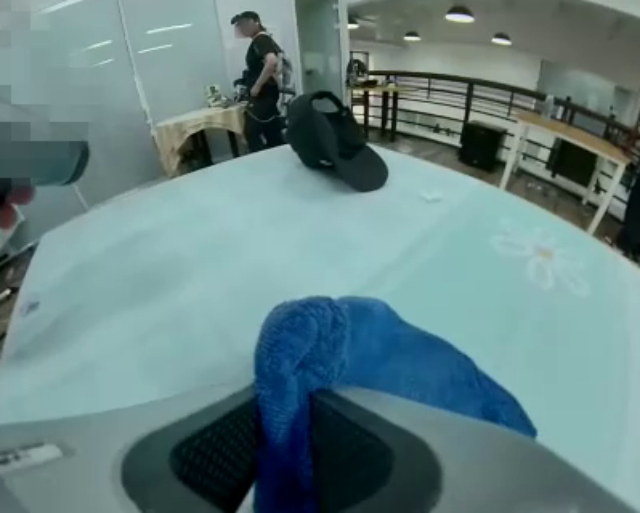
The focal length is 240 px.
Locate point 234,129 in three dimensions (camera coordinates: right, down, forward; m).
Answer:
(-0.722, -1.126, 1.879)

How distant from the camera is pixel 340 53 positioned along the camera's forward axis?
3.11 m

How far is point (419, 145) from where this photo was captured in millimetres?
3037

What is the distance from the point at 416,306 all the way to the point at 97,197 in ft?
10.74

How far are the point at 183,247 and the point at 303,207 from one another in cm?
16.9

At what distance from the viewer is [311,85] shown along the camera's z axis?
352.1 cm

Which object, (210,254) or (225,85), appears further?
(225,85)

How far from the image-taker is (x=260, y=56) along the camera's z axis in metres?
1.58

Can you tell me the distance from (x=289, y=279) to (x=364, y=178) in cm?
22.9

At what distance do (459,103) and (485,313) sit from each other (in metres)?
3.97

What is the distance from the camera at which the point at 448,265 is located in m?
0.24

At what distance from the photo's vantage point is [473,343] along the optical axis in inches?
6.69

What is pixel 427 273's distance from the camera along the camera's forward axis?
0.755 ft

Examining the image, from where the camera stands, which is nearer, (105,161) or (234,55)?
(105,161)

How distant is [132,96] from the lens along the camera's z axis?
1.80 metres

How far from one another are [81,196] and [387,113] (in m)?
4.21

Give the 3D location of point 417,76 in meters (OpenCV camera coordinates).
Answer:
(1.442, -2.539, 2.887)

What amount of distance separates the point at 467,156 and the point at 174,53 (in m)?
3.44

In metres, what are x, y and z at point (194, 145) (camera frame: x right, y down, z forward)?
(-1.365, -1.257, 2.318)

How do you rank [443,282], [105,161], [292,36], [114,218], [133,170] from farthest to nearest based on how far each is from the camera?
[292,36] → [133,170] → [105,161] → [114,218] → [443,282]

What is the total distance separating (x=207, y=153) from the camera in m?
2.50

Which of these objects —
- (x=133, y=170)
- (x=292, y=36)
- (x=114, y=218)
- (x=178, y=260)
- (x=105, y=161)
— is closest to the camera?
(x=178, y=260)

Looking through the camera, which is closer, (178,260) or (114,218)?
(178,260)
